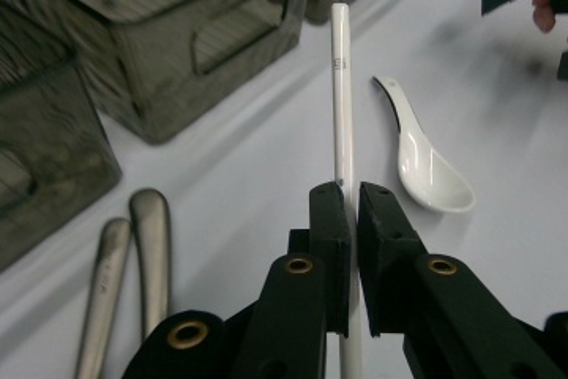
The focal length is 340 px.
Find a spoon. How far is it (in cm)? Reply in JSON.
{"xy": [436, 185], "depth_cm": 22.7}
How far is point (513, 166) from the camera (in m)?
0.251
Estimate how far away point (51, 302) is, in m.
0.146
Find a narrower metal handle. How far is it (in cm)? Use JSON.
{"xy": [115, 237], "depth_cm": 16.3}
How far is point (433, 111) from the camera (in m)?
0.267
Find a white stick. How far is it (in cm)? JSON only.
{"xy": [340, 81], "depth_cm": 12.6}
